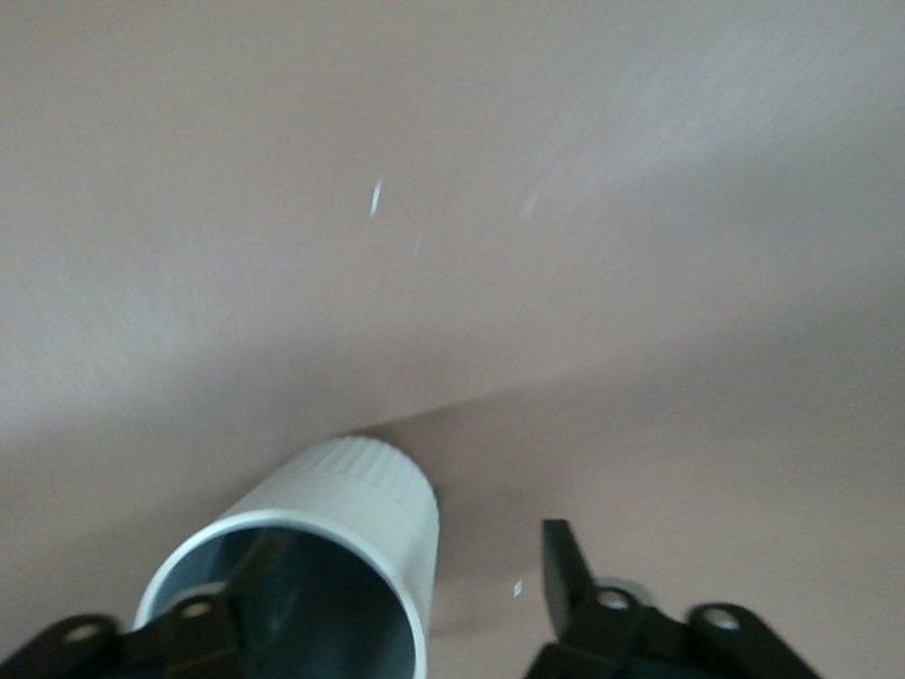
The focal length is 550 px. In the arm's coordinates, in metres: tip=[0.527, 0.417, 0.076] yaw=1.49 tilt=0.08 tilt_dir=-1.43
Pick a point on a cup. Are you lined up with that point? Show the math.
Cup: pixel (365, 522)
Going straight down, the gripper lands at: (420, 540)
Error right in the image ≈ -0.017 m
Error up in the image ≈ 0.007 m
Image right, in the arm's axes = (cos(yaw), sin(yaw)) = (cos(1.49), sin(1.49)) = (0.081, 0.997)
Image up, in the arm's axes = (-sin(yaw), cos(yaw)) = (-0.997, 0.081)
Move = error right × image right + error up × image up = -0.017 × (0.081, 0.997) + 0.007 × (-0.997, 0.081) = (-0.008, -0.016) m
Goal = tip + move = (0.527, 0.417) + (-0.008, -0.016) = (0.519, 0.401) m
Length of the move = √((-0.008)² + (-0.016)²) = 0.018 m
Lined up (within 0.02 m)? 0.018 < 0.02, so yes
